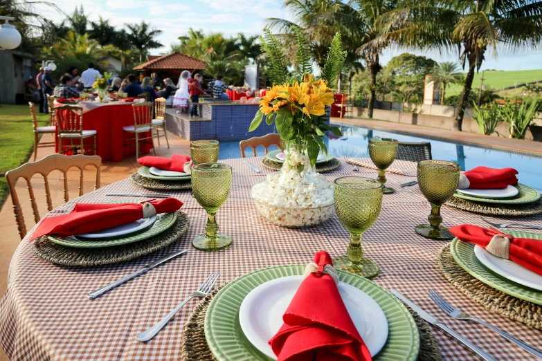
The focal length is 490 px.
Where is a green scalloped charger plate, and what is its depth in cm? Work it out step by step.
Pixel: (120, 241)
Edge pixels: (52, 242), (176, 220)
Size in the image = sqrt((176 - 52)**2 + (242 - 220)**2) = 126 px
True size ~ 26.0 cm
Depth = focal length * true size / size in the image = 490 * 26.0 / 126 = 101.1 cm
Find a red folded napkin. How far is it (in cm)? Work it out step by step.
Pixel: (100, 217)
Edge pixels: (34, 231), (181, 202)
Size in the image = sqrt((181 - 34)**2 + (231 - 202)**2) = 150 px
True size ~ 31.4 cm
Depth = focal length * true size / size in the image = 490 * 31.4 / 150 = 102.6 cm
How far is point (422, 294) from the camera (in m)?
0.87
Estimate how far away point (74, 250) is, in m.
0.98
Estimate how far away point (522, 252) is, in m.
0.89
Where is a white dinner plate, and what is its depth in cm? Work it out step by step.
Pixel: (282, 295)
Edge pixels: (239, 310), (387, 320)
Size in the image = sqrt((387 - 239)**2 + (320 - 310)**2) = 148 px
True size ~ 22.9 cm
Depth = focal length * true size / size in the image = 490 * 22.9 / 148 = 75.8 cm
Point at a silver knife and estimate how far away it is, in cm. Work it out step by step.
Pixel: (134, 274)
Edge pixels: (88, 297), (187, 250)
Size in the image = sqrt((187 - 88)**2 + (297 - 250)**2) = 110 px
True size ~ 19.5 cm
Depth = focal length * true size / size in the image = 490 * 19.5 / 110 = 86.9 cm
